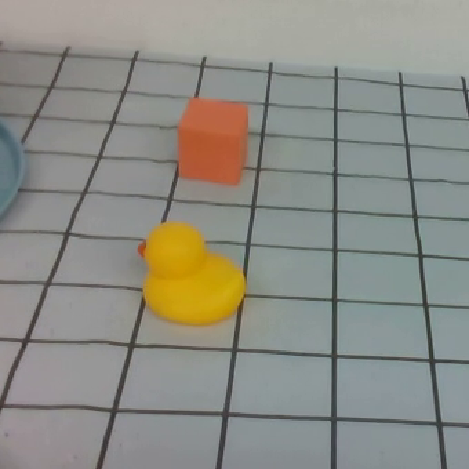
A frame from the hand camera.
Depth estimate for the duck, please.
Roughly 39 cm.
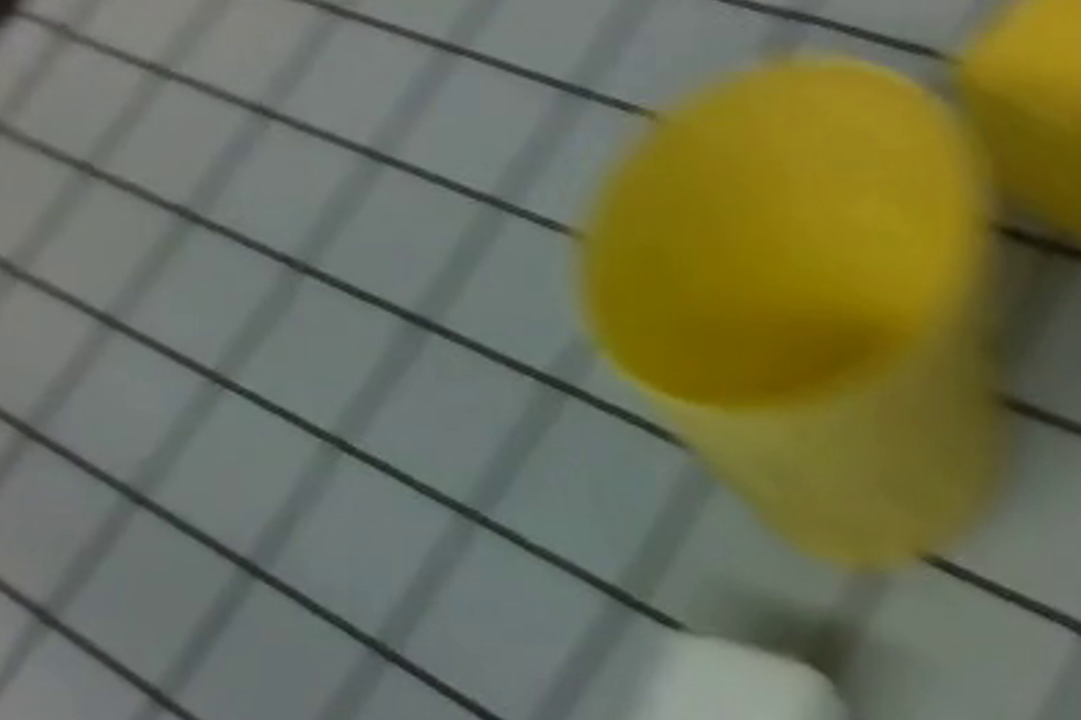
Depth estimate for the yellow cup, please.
Roughly 36 cm.
